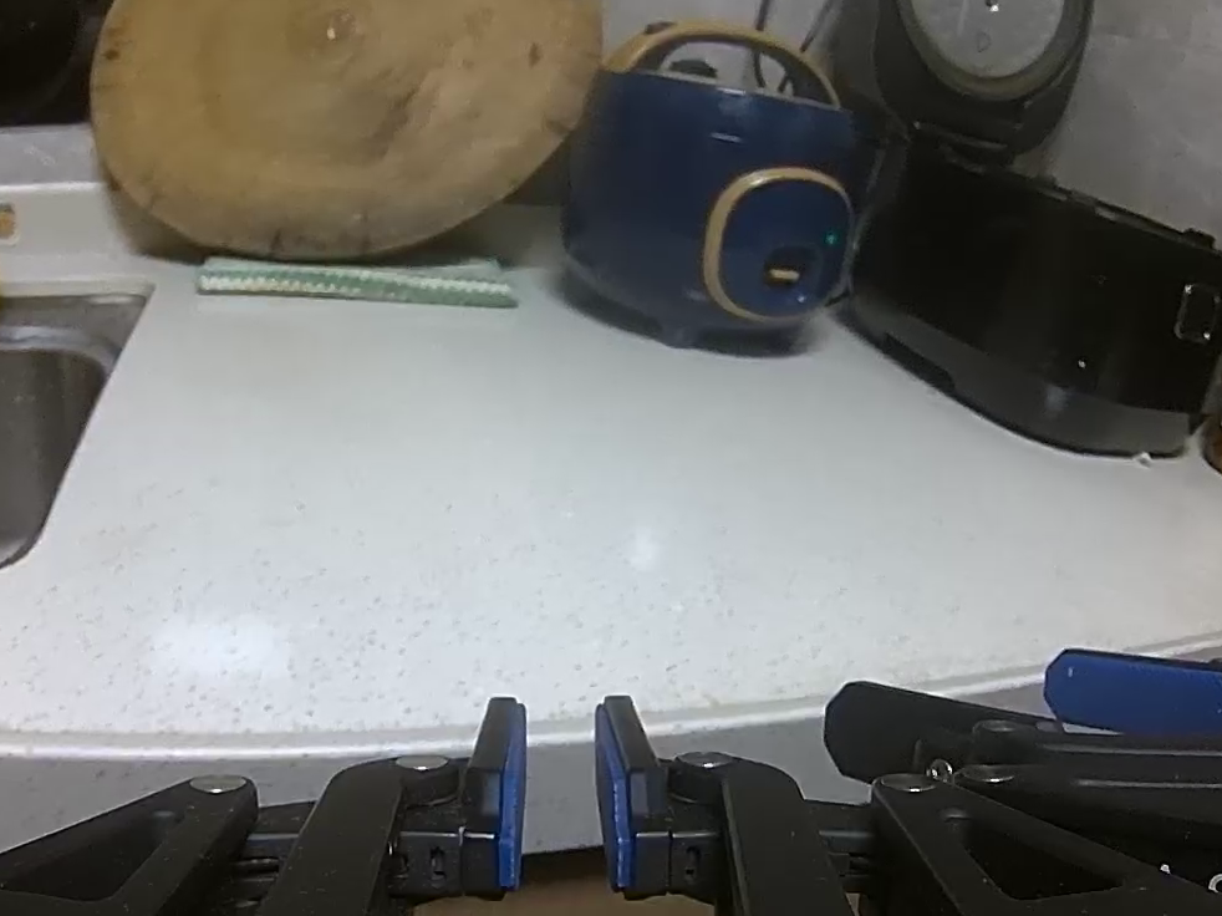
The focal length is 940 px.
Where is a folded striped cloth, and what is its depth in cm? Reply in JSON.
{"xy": [357, 283], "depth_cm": 64.9}
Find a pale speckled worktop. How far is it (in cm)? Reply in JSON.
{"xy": [421, 519], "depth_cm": 38.8}
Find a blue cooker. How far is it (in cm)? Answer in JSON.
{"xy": [714, 205], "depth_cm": 57.3}
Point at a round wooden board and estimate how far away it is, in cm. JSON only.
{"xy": [347, 70], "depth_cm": 64.7}
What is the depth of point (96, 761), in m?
0.240
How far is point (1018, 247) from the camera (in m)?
0.559
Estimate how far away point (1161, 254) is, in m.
0.508
